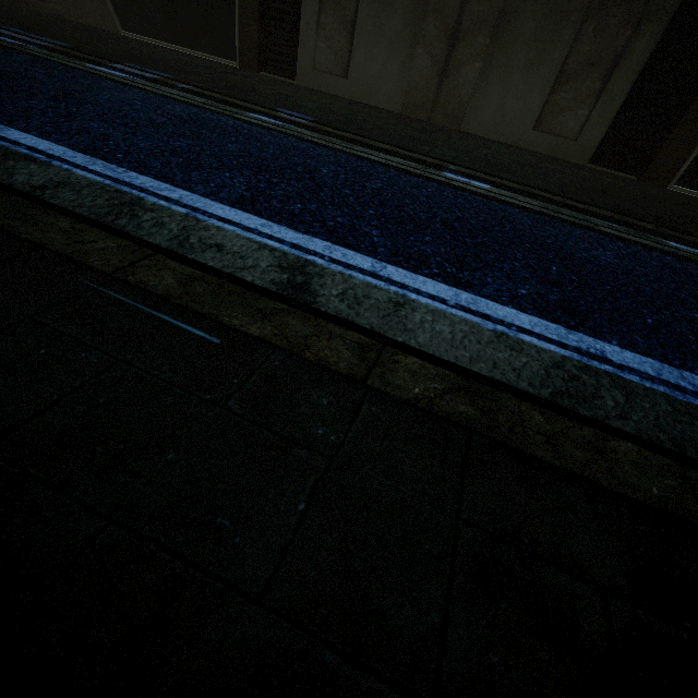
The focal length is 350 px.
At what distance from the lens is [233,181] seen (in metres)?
2.86

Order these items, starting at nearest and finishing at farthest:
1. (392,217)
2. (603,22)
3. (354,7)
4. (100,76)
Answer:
1. (392,217)
2. (100,76)
3. (603,22)
4. (354,7)

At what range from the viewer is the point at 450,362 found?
5.42ft

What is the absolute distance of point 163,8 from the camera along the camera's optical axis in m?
9.80

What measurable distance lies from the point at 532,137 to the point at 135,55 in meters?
9.10

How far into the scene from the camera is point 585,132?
7980 mm

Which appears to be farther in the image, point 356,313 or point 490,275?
point 490,275

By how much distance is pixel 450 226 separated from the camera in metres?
3.08

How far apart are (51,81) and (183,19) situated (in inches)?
319

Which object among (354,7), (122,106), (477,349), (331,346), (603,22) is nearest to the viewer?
(331,346)

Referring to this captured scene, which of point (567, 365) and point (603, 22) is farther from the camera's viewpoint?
point (603, 22)

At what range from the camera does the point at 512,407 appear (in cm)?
142

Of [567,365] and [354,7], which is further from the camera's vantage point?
[354,7]

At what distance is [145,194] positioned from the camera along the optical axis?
7.65 feet

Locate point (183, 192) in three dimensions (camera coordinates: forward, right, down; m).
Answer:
(2.49, -1.18, -1.11)

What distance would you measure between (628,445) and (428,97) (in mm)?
9802

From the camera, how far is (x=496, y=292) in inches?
88.5

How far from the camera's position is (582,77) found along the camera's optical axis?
24.5 feet

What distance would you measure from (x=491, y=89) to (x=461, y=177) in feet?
17.0

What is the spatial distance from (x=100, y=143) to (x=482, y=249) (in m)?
3.29

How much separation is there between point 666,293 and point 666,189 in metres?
7.52

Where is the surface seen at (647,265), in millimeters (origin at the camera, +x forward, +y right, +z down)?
(3342, 2856, -799)

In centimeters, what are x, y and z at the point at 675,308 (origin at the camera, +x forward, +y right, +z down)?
(265, 248, -31)
